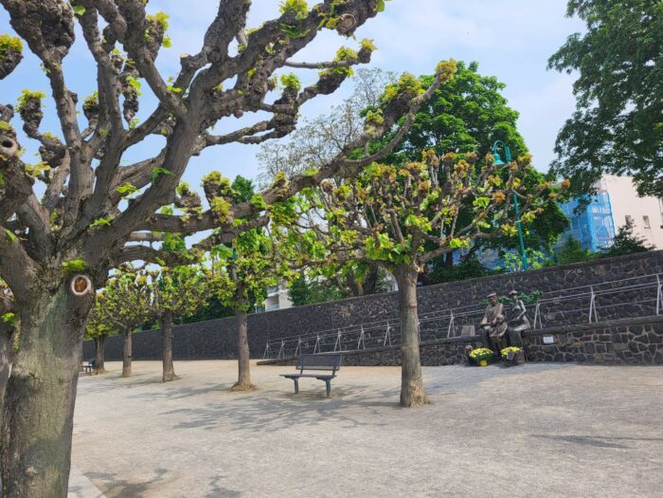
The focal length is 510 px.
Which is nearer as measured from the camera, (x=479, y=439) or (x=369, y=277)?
(x=479, y=439)

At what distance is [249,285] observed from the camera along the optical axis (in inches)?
650

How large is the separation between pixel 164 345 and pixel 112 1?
1926cm

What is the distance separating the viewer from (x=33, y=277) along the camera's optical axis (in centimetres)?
452

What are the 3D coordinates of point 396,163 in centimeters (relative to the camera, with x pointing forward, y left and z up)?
(2764, -351, 461)

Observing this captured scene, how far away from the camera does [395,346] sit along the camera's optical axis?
61.3 ft

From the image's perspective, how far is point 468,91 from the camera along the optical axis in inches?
1131

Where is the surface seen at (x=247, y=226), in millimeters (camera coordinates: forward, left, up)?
(5910, 970, 263)

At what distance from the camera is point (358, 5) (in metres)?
5.16

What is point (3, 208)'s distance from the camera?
3.90 meters

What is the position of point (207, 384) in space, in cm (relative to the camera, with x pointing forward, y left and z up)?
(1878, 455, -498)

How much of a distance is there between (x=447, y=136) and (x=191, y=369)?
18.6m

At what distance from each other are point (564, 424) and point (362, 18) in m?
6.59

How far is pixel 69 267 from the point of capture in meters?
4.52

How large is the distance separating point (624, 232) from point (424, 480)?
21.2 m

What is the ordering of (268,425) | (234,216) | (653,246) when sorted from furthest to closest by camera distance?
1. (653,246)
2. (268,425)
3. (234,216)

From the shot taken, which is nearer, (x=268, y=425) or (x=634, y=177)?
(x=268, y=425)

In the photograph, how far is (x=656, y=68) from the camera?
57.1ft

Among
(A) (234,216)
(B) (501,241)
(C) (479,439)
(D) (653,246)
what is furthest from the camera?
(B) (501,241)

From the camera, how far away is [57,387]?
4457 mm

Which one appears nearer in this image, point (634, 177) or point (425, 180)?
point (425, 180)

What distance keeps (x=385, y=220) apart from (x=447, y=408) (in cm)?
397

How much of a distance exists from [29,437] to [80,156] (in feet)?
9.71
